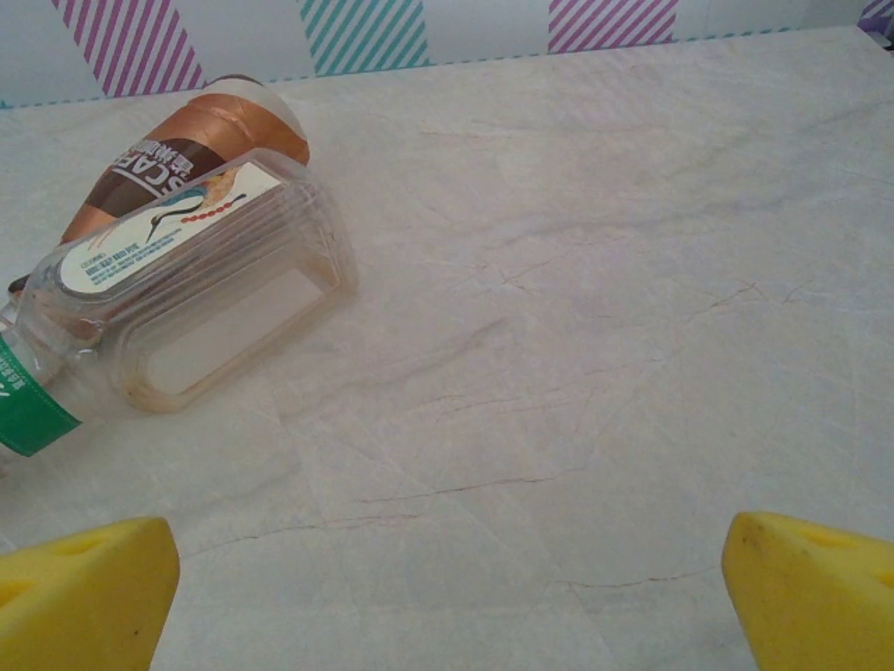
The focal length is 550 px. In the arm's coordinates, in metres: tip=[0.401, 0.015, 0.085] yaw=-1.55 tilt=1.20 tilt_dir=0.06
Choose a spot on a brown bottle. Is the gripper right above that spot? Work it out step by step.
Brown bottle: pixel (238, 118)
Where the gripper would land: (474, 651)
Gap right in the image: about -0.092 m
Gap up in the image: about 0.195 m
Image right, in the arm's axes = (cos(yaw), sin(yaw)) = (cos(-1.55), sin(-1.55)) = (0.021, -1.000)
Image up, in the arm's axes = (-sin(yaw), cos(yaw)) = (1.000, 0.021)
Move = gap right * image right + gap up * image up = -0.092 * (0.021, -1.000) + 0.195 * (1.000, 0.021) = (0.193, 0.096) m
Target = tip + move = (0.401, 0.015) + (0.193, 0.096) = (0.594, 0.111) m
Length of the move = sqrt(0.193^2 + 0.096^2) = 0.216 m
Lined up (within 0.02 m)? 0.216 >= 0.02, so no
